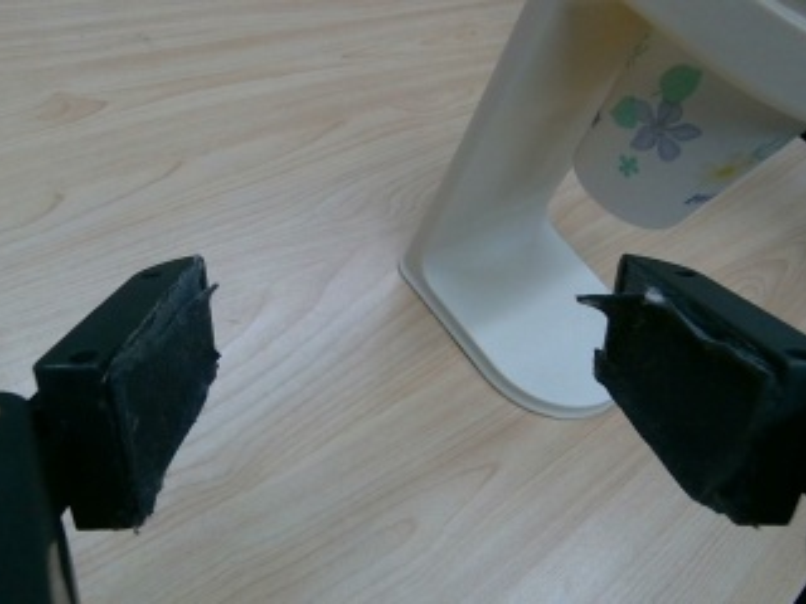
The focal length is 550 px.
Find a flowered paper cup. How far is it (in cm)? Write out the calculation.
Location: (681, 132)
Endpoints: (606, 104), (732, 183)
Span in pixels = √((732 − 606)² + (183 − 104)²) = 149 px
True span ≈ 5.2 cm
Distance = focal length × true span ÷ span in pixels = 550 × 5.2 ÷ 149 = 19.2 cm
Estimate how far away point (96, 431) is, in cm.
7.3
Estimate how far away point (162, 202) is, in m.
0.294
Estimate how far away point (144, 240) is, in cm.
27.8
